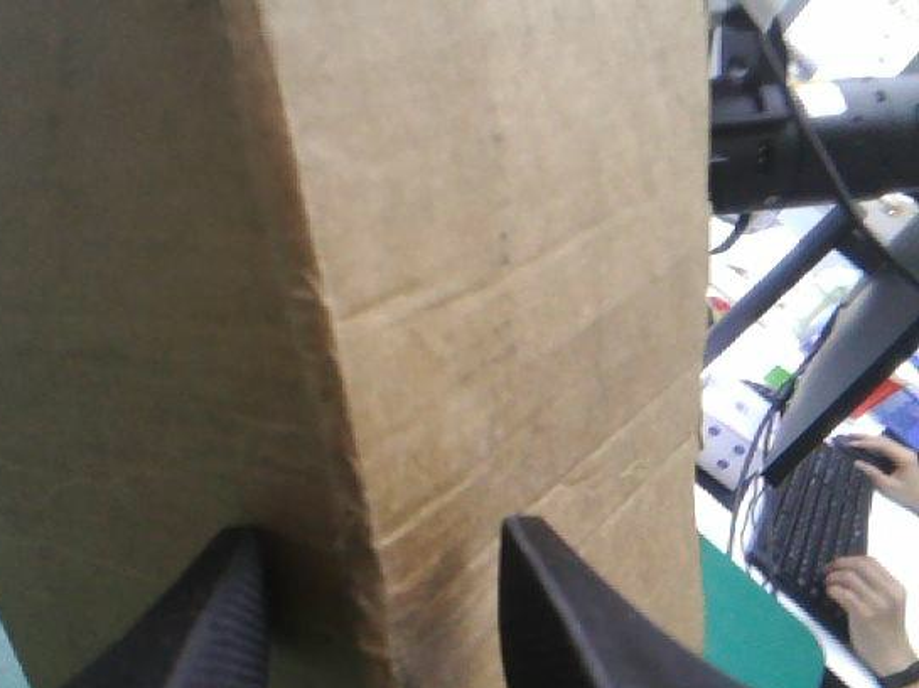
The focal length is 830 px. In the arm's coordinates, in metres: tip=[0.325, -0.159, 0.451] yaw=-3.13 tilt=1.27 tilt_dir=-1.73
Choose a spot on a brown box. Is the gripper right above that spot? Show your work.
Brown box: at (339, 274)
Going straight down, the gripper lands at: (383, 581)
Offset right in the picture ≈ -0.025 m
Offset up in the picture ≈ 0.012 m
Picture right, in the arm's axes = (cos(yaw), sin(yaw)) = (cos(-3.13), sin(-3.13)) = (-1.000, -0.012)
Picture up, in the arm's axes = (-sin(yaw), cos(yaw)) = (0.012, -1.000)
Move = offset right * picture right + offset up * picture up = -0.025 * (-1.000, -0.012) + 0.012 * (0.012, -1.000) = (0.025, -0.012) m
Goal = tip + move = (0.325, -0.159) + (0.025, -0.012) = (0.350, -0.171) m
Length of the move = sqrt(0.025^2 + (-0.012)^2) = 0.028 m
Lined up (within 0.02 m)? 0.028 >= 0.02, so no
